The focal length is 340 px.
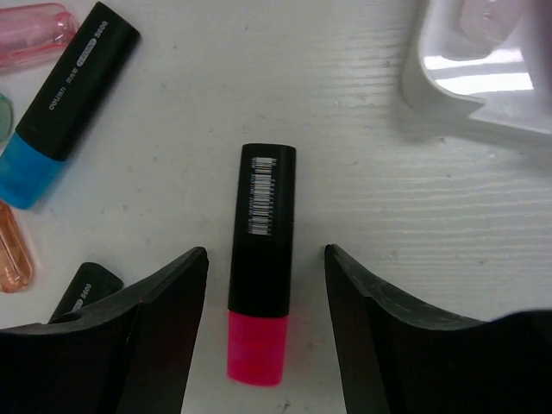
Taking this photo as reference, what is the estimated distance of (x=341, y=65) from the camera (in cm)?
14.5

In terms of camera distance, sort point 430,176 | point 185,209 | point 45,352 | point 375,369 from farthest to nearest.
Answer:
point 185,209 → point 430,176 → point 375,369 → point 45,352

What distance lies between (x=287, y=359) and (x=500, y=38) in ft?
0.52

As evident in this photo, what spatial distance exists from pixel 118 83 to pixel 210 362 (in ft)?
0.47

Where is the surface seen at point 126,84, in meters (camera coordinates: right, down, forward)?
(-0.073, -0.060, 0.164)

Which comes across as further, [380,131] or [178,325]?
[380,131]

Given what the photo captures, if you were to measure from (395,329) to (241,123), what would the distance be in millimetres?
118

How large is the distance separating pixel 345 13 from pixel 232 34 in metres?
0.05

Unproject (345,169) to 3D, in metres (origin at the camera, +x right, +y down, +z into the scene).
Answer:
(0.030, -0.017, 0.149)

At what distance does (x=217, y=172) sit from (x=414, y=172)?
0.09 meters

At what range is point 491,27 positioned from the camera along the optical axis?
0.401 ft

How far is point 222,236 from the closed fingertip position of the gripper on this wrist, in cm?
2.6

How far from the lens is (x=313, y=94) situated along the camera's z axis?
0.486ft

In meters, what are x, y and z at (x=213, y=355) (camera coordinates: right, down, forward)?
(-0.032, 0.073, 0.169)

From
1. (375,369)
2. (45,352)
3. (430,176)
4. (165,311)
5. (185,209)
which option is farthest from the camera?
(185,209)

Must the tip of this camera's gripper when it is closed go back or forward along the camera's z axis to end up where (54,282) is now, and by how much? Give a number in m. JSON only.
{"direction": "forward", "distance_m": 0.033}

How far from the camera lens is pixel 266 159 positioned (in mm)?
143

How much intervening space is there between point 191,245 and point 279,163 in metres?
0.06

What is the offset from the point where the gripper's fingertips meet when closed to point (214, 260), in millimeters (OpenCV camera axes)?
(-25, 5, 15)

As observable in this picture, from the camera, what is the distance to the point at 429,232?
0.14 meters

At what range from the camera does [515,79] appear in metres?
0.12

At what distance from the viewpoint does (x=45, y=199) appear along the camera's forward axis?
17.9 centimetres

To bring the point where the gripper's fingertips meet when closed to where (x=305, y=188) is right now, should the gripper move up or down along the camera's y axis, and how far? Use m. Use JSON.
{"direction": "up", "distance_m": 0.029}

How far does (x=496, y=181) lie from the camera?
0.453 feet

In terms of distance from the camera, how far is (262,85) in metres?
0.15

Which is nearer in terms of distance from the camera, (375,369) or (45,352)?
(45,352)

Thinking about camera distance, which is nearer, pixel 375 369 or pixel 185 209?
pixel 375 369
